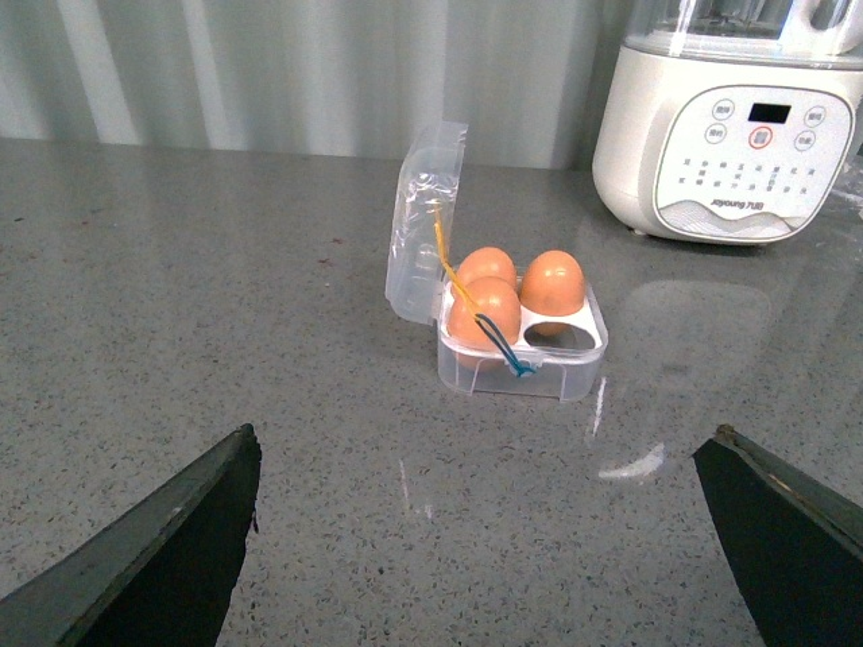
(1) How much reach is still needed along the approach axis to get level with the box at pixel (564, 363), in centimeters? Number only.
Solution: 17.7
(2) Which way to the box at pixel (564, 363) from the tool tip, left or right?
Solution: right
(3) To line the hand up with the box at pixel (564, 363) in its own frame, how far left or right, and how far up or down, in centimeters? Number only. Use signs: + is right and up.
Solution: (6.7, -9.8)
